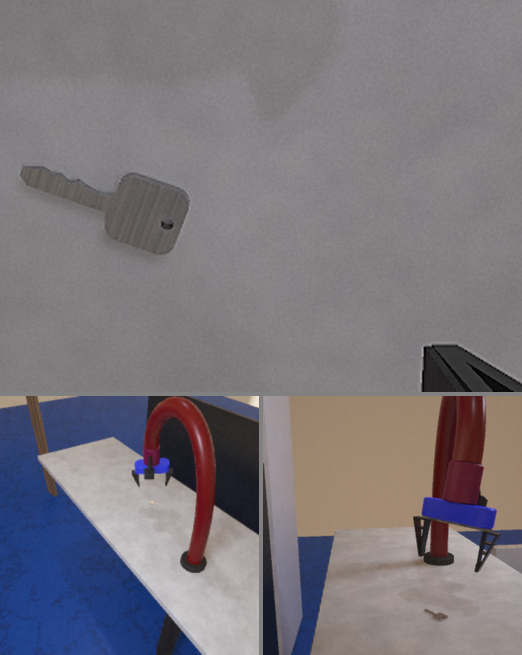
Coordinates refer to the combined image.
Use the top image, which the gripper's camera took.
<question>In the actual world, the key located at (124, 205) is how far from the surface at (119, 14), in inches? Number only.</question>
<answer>2.3</answer>
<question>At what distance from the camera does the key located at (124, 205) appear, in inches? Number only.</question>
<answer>8.5</answer>
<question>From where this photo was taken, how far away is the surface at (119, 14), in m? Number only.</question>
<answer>0.194</answer>
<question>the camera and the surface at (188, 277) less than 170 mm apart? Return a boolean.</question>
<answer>false</answer>
